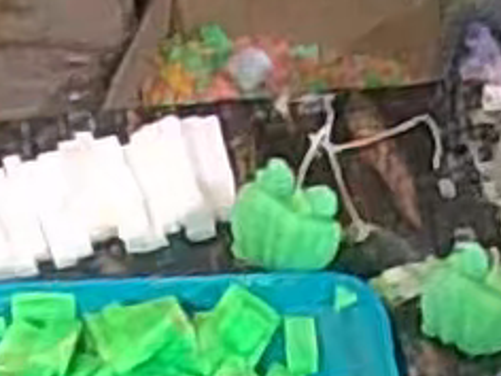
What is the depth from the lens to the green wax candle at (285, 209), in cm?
90.4
